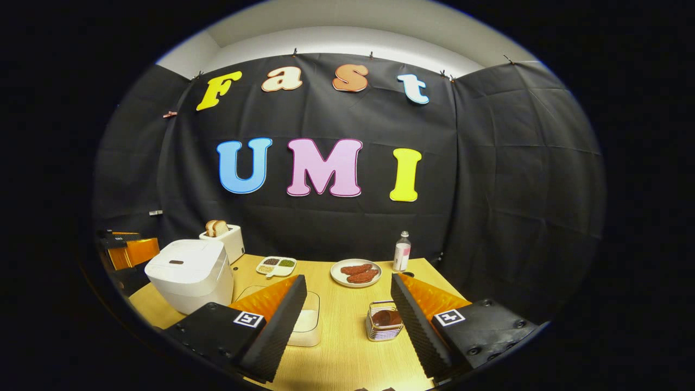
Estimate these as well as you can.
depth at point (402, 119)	84.3 cm
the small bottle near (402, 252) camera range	64.4 cm
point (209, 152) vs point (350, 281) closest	Point (350, 281)
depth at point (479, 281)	66.8 cm
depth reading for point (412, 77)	83.3 cm
